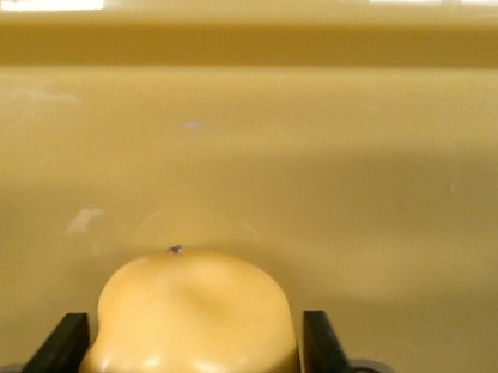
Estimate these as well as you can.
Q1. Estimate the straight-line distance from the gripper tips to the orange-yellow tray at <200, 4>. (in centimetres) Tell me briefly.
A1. Looks like 11.6 centimetres.

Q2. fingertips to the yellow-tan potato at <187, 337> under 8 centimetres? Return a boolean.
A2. True

